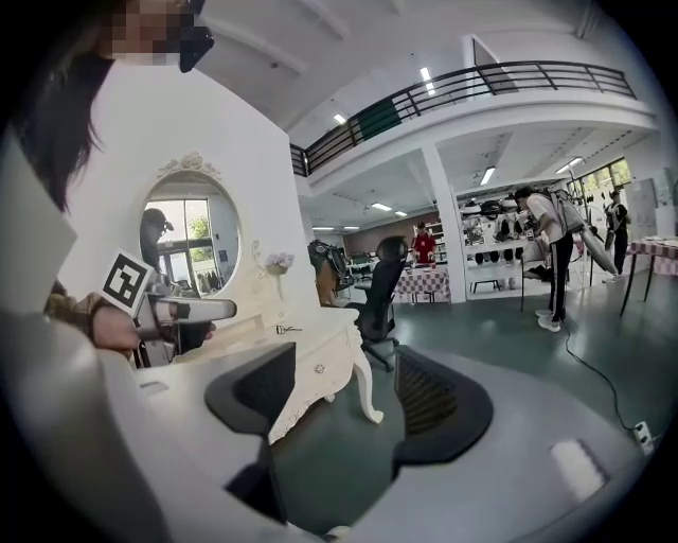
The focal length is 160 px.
[INFO] farthest of the spot at pixel (346, 145) and the spot at pixel (231, 193): The spot at pixel (346, 145)
[INFO] Euclidean the spot at pixel (372, 295)–the spot at pixel (418, 154): 2.47 m
[INFO] camera range to the spot at pixel (418, 154): 2.11 m
[INFO] Euclidean the spot at pixel (329, 177)–the spot at pixel (231, 193): 2.74 m
